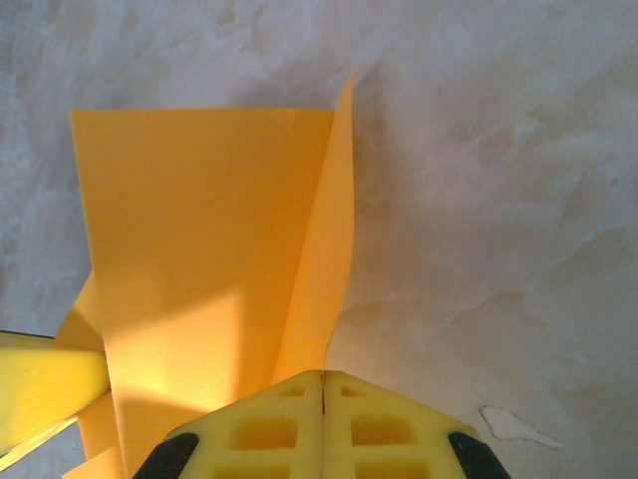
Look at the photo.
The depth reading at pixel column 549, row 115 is 9.2 centimetres.
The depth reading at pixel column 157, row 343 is 13.0 centimetres.
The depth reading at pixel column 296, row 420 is 6.9 centimetres.
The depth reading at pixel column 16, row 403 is 12.4 centimetres.
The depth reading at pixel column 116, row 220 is 12.0 centimetres.
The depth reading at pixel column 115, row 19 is 24.8 centimetres.
